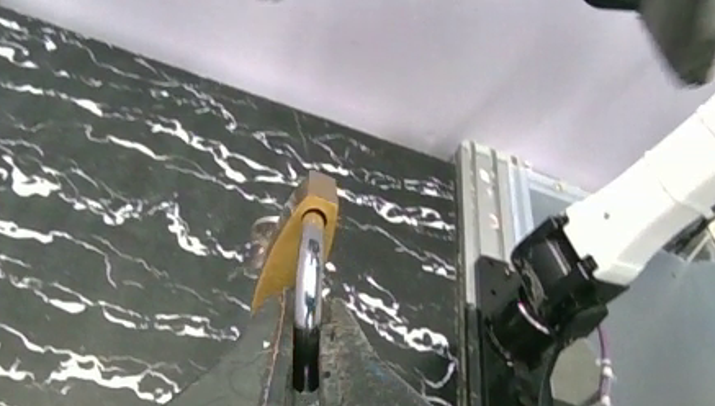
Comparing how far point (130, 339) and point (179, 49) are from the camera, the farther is point (179, 49).
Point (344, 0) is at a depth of 77 cm.
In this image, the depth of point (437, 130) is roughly 88 cm.
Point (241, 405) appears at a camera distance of 9 cm.
